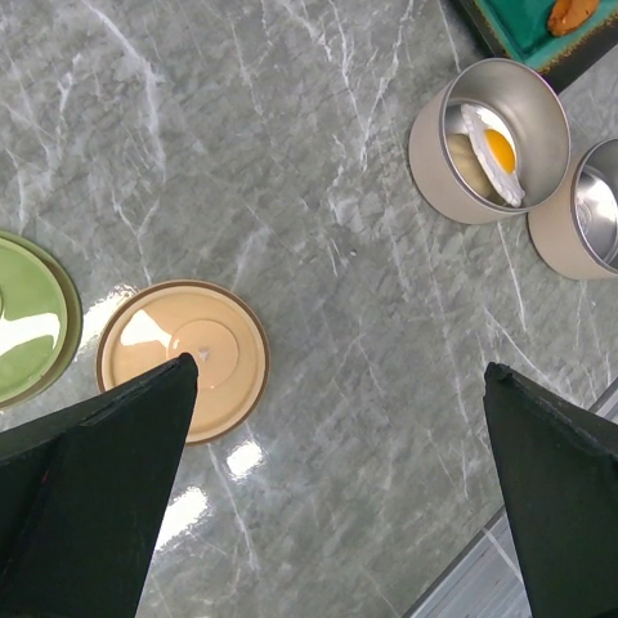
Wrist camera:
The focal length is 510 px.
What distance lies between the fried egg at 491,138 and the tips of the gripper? Distance is 30.0 centimeters.
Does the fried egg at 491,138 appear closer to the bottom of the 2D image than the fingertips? No.
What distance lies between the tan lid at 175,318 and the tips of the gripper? Distance is 22.7 centimeters.
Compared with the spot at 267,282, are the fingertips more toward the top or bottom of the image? The fingertips are closer to the bottom edge than the spot at 267,282.
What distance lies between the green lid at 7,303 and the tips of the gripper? Distance is 26.4 centimeters.
